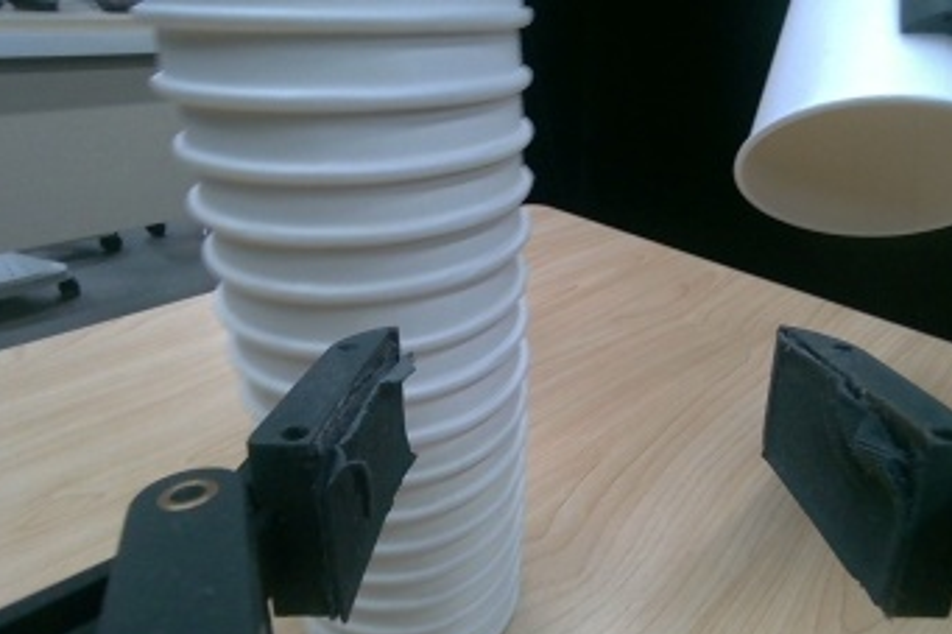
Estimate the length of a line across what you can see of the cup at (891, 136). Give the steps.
Actual size ~ 7.0 cm
Edge pixels: (858, 232), (927, 35)
Apparent size = sqrt((927 - 858)**2 + (232 - 35)**2) = 209 px
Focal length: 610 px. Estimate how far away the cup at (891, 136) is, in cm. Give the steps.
Depth = focal length * actual size / apparent size = 610 * 7.0 / 209 = 20.4 cm
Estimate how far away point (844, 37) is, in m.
0.196
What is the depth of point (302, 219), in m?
0.131
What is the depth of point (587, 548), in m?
0.270
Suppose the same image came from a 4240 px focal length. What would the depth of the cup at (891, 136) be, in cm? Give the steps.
Depth = focal length * actual size / apparent size = 4240 * 7.0 / 209 = 142.0 cm
